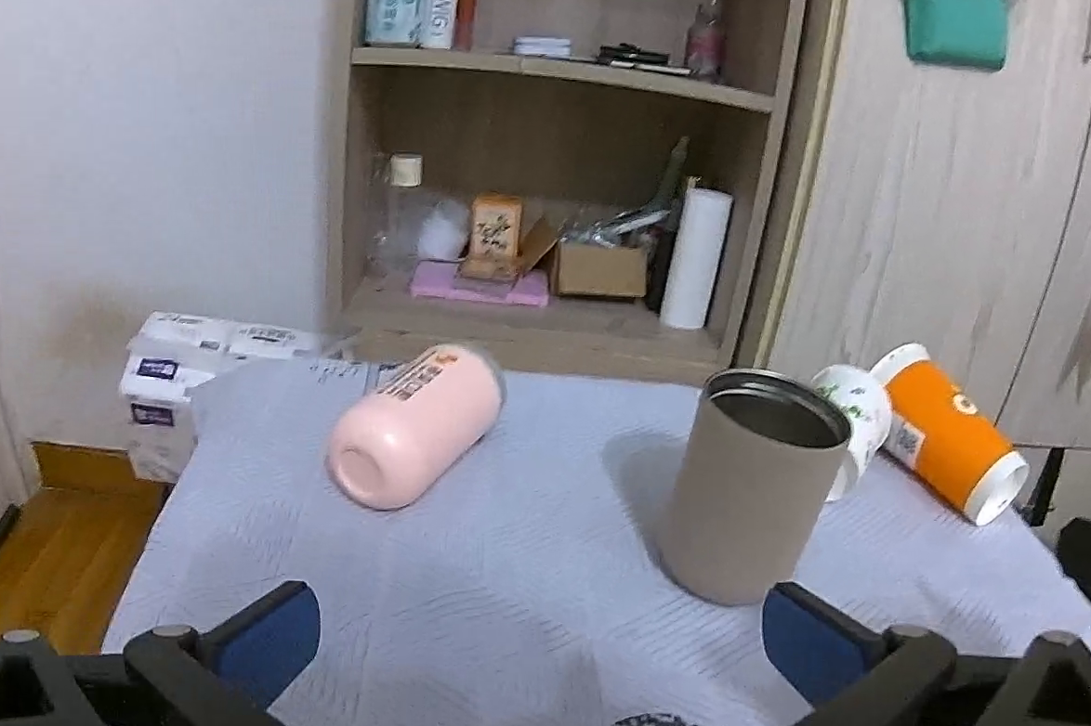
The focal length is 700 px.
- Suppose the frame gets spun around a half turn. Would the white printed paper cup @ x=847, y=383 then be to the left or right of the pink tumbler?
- Left
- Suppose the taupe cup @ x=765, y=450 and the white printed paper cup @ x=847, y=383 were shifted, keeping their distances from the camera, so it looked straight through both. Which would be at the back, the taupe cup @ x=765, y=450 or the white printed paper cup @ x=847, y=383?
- The white printed paper cup
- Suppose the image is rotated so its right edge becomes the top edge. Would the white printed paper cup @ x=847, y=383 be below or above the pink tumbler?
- Above
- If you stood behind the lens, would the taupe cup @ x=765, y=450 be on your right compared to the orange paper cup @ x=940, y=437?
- No
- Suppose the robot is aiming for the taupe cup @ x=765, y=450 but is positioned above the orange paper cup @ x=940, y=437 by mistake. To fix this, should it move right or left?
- Left
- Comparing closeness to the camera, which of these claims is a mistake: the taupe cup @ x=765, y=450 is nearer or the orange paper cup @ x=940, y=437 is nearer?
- The orange paper cup is nearer
